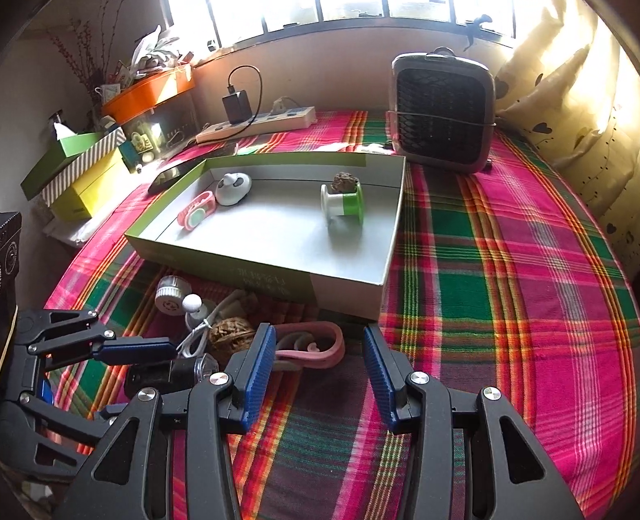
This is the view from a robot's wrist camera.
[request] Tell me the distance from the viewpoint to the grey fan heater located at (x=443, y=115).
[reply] ~20.1 cm.
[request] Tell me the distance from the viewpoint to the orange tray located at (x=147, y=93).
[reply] ~37.3 cm.
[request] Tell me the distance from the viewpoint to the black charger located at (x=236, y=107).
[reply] ~41.0 cm.
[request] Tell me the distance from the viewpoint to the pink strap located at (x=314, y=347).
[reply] ~12.6 cm.
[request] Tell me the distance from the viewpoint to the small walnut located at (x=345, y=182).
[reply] ~19.7 cm.
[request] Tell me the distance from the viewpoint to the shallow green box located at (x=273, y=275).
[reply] ~13.8 cm.
